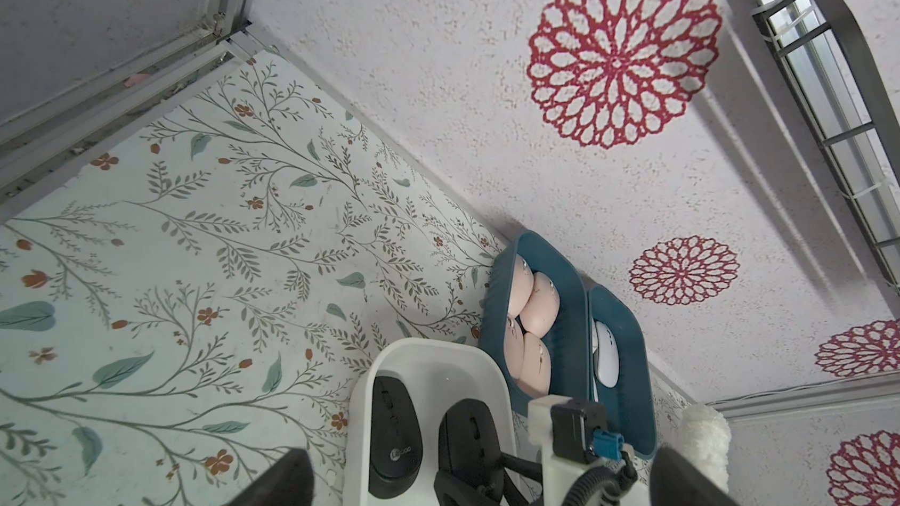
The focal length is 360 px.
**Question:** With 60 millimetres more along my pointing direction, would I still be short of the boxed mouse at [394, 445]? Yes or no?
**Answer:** Yes

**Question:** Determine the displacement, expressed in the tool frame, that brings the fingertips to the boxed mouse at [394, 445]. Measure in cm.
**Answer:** 8.2 centimetres to the left; 18.8 centimetres down; 15.2 centimetres forward

